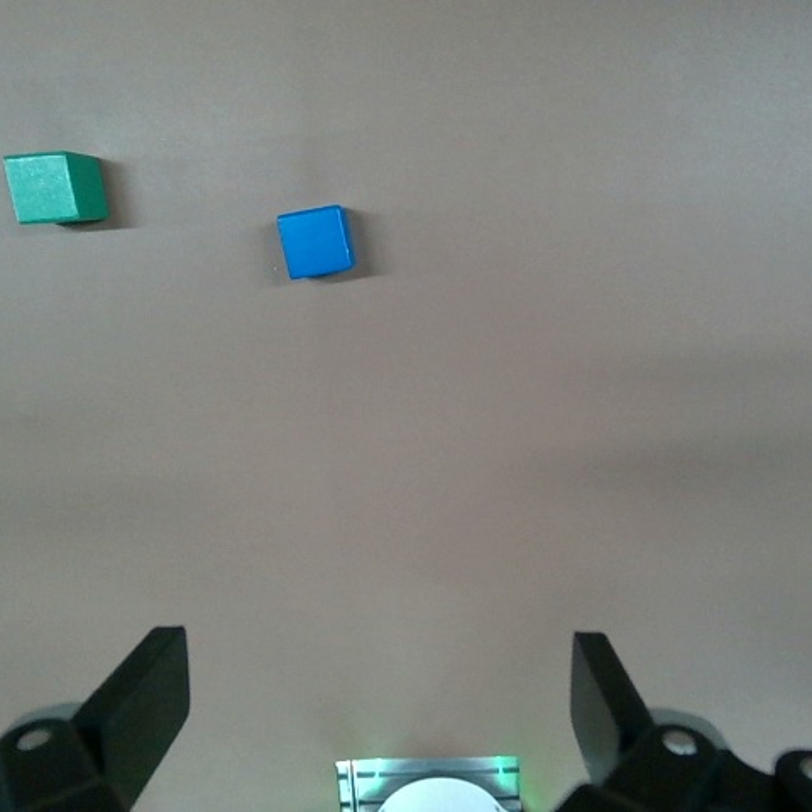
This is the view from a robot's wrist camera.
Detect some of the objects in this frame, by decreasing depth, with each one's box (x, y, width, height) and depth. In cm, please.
blue cube: [277, 205, 78, 74], 50.4 cm
green cube: [3, 152, 105, 71], 48.6 cm

